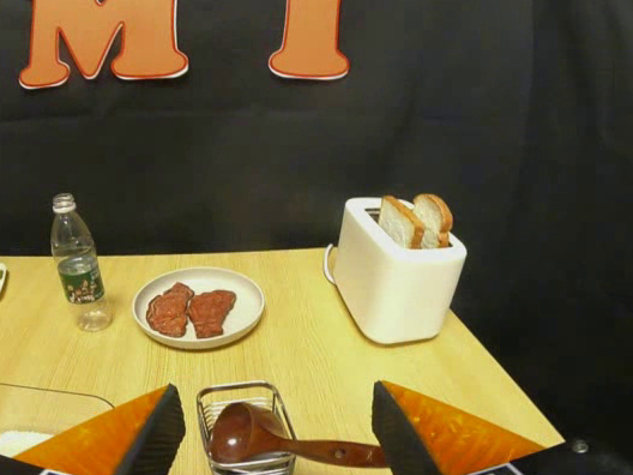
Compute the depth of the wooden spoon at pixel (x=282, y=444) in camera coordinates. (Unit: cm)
24.0 centimetres.
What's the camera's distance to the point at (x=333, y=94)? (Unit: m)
The depth is 0.726 metres.
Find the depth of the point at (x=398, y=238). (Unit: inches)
It's roughly 19.5 inches from the lens.
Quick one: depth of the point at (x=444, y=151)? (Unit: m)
The camera is 0.832 metres from the point at (x=444, y=151).
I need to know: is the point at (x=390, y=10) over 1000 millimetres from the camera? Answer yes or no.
No
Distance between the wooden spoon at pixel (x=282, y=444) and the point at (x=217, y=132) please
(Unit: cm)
~63.5 centimetres
